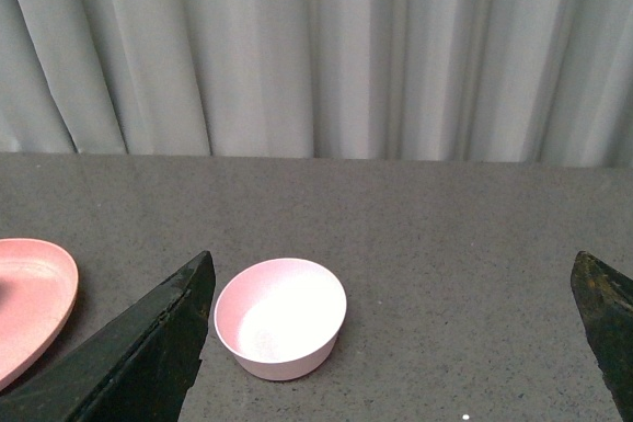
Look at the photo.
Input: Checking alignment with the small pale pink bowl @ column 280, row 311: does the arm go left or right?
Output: Left
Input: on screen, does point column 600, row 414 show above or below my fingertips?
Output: Below
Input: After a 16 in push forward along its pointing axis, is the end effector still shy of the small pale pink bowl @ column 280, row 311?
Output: No
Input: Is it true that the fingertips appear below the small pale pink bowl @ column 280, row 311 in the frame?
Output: No
